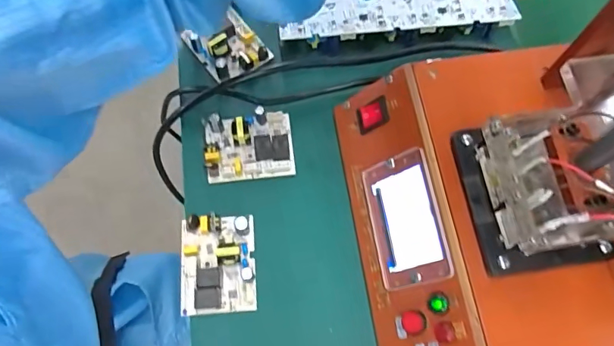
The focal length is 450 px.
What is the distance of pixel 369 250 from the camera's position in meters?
0.376

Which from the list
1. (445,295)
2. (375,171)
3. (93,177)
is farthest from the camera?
(93,177)

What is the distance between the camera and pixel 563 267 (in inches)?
12.38

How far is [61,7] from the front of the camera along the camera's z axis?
0.775 ft

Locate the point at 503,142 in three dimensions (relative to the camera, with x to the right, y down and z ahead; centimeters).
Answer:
(13.2, -2.1, 30.4)

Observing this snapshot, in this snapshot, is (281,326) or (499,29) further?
(281,326)

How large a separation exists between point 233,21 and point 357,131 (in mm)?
176

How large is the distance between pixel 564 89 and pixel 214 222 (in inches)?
12.17

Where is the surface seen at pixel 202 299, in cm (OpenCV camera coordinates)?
(-8.4, 10.1, 36.2)

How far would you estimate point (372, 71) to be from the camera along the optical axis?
43.7 cm

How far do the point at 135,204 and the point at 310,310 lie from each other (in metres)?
0.836

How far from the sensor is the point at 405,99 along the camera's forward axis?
37.9cm

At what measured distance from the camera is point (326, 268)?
0.522 metres

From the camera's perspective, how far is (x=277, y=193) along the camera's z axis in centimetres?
50.1

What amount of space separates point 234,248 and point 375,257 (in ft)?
0.379

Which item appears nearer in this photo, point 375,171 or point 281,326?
point 375,171

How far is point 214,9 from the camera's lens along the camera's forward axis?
0.309m

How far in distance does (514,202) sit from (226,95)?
0.266m

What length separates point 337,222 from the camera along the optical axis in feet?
1.662

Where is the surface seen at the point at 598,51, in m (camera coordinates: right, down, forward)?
(0.207, -0.086, 0.322)

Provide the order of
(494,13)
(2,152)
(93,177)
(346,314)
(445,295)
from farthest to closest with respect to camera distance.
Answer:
1. (93,177)
2. (346,314)
3. (494,13)
4. (445,295)
5. (2,152)

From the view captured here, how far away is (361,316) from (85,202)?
3.010 ft

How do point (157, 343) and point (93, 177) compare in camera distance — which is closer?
point (157, 343)
